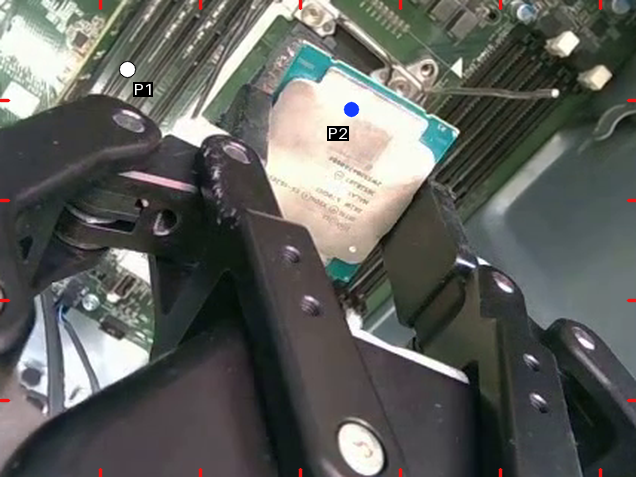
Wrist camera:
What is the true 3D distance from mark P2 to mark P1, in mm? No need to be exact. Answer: 131 millimeters
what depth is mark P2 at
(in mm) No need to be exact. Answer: 138 millimeters
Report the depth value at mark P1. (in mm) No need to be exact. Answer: 230 millimeters
